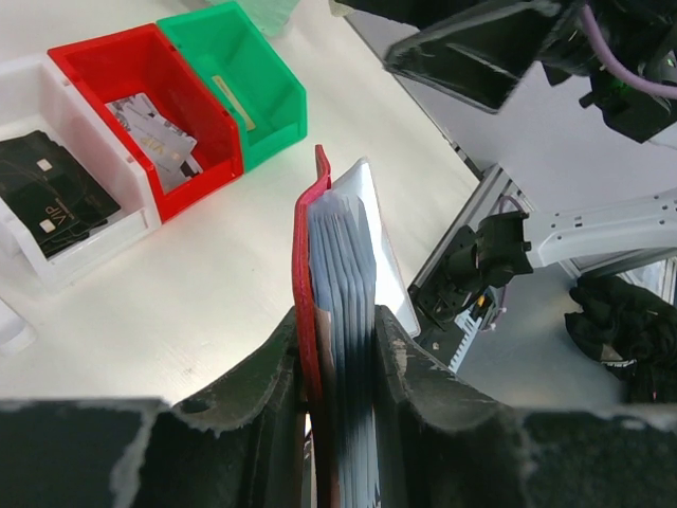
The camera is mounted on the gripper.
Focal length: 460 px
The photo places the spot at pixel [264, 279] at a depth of 54 cm.
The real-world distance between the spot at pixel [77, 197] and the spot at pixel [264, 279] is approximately 21 cm.
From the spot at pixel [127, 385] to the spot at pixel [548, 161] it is 78 cm.
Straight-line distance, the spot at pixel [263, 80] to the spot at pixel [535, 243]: 41 cm.
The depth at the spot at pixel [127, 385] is 43 cm.
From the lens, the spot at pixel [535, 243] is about 57 cm away.
